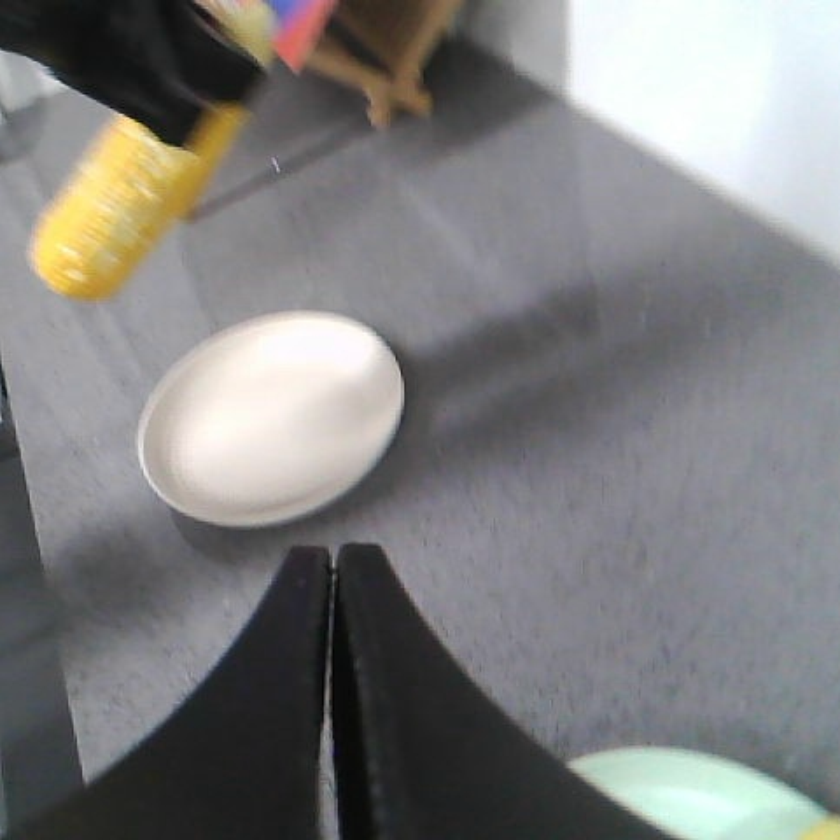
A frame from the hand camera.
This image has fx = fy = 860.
Camera distance of the yellow corn cob at <133, 184>?
A) 20.0 cm
B) 11.1 cm
C) 36.2 cm
C
Set the gripper width for the cream plate at <277, 412>: how wide is it?
A) 12.4 cm
B) 8.0 cm
C) 19.4 cm
C
What's the as-the-crow-flies distance from the yellow corn cob at <133, 184> to the cream plate at <277, 412>?
A) 11.6 cm
B) 48.7 cm
C) 18.7 cm
D) 30.2 cm
D
